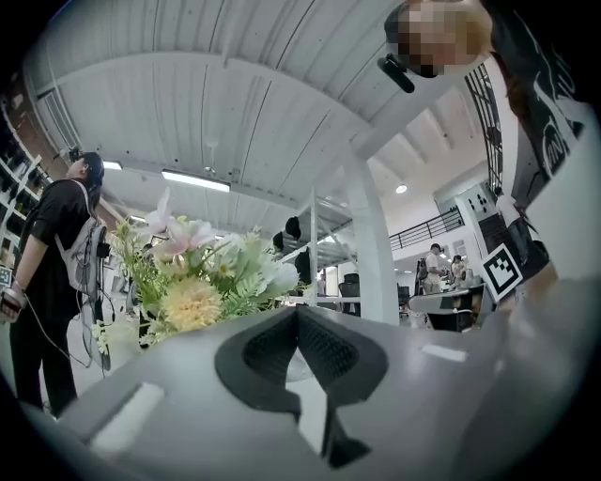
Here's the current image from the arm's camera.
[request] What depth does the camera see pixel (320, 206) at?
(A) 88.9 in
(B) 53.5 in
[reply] B
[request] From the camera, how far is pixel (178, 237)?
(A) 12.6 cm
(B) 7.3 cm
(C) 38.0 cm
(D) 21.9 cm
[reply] A
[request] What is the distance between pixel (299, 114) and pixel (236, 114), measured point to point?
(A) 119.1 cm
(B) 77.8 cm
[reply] B
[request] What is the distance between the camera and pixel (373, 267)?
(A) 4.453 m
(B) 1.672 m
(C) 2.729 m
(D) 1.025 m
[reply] D
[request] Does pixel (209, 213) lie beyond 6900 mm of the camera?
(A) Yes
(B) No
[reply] B
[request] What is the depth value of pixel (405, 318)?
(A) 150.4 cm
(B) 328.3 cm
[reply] B
